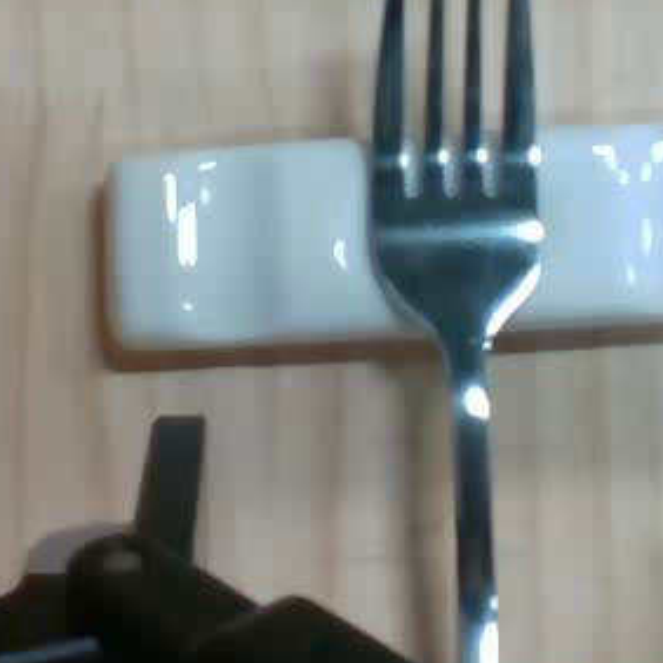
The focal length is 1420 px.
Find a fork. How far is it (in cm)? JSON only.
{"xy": [457, 233], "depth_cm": 22.5}
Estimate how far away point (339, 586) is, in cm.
22.6
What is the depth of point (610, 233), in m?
0.227
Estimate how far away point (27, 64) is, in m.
0.248
